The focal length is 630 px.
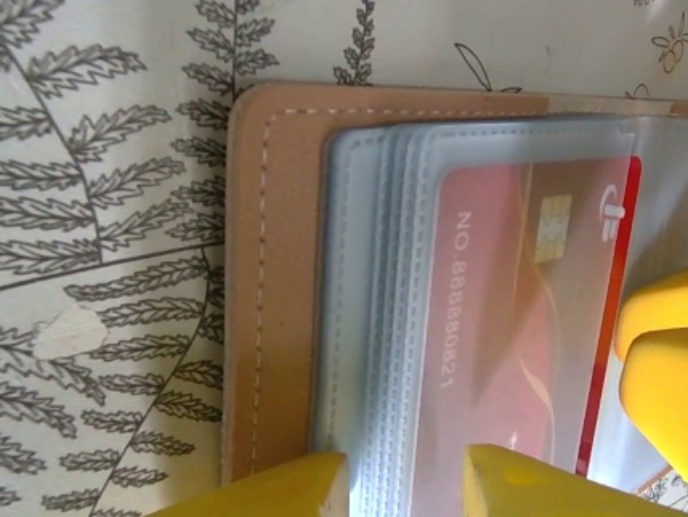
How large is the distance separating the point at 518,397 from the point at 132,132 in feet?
0.251

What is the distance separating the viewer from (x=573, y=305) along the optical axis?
11.3 centimetres

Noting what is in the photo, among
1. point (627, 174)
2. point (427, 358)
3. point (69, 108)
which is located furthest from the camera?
point (627, 174)

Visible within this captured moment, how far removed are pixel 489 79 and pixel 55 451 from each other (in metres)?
0.082

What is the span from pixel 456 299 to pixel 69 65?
0.057 m

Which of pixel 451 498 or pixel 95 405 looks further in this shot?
pixel 451 498

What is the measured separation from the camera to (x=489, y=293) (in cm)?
9.5

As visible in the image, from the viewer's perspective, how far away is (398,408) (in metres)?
0.090

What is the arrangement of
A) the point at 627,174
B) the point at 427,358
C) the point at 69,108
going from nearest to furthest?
1. the point at 69,108
2. the point at 427,358
3. the point at 627,174

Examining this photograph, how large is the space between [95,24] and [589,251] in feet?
0.286

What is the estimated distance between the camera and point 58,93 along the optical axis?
6.5cm

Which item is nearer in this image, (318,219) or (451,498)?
(318,219)

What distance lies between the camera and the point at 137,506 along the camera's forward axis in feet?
0.275

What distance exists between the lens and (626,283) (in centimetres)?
12.6

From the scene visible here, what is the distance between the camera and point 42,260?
69mm

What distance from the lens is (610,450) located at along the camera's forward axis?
141 millimetres

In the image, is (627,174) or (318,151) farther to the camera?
(627,174)

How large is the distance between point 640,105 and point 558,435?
69 millimetres

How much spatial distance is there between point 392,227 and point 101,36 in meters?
0.040

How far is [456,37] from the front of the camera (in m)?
0.095

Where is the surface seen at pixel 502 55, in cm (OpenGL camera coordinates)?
(2.7, 3.4, -10.2)

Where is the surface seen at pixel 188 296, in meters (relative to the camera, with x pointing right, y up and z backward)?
(-0.019, -0.005, -0.080)

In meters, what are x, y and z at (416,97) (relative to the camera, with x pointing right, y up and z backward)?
(0.010, 0.022, -0.085)
